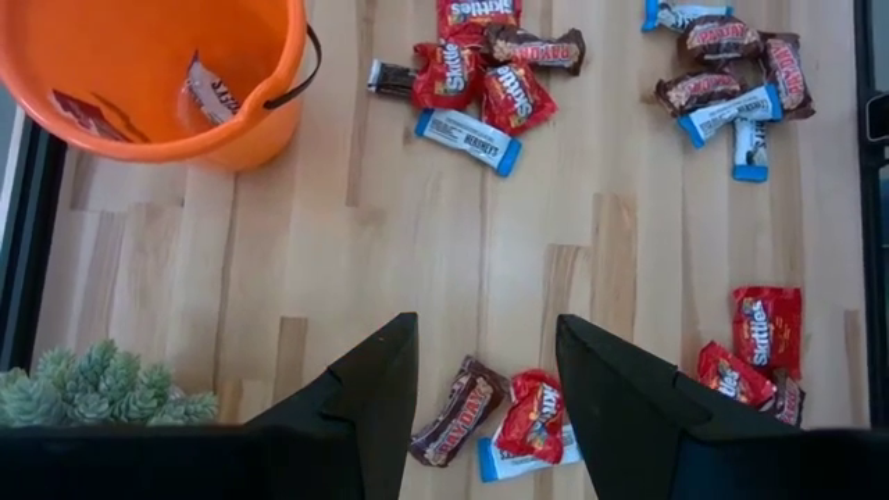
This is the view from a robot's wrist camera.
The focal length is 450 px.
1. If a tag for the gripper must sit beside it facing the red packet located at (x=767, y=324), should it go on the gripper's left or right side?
right
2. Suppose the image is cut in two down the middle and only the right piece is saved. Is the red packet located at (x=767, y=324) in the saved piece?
yes
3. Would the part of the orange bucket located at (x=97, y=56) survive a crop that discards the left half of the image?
no
